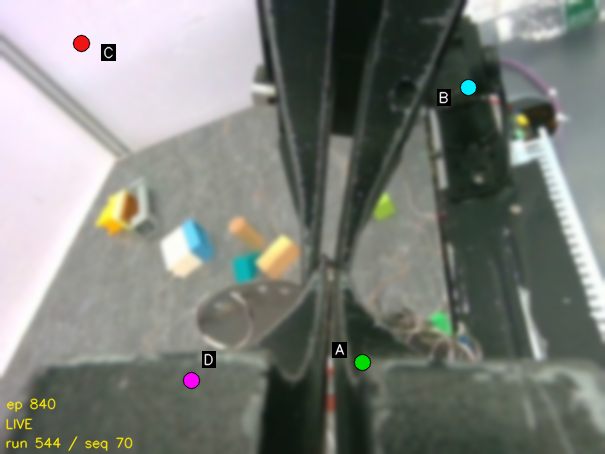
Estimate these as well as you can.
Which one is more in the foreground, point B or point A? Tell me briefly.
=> Point A is closer.
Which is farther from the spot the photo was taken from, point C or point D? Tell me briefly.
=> Point C is the more distant one.
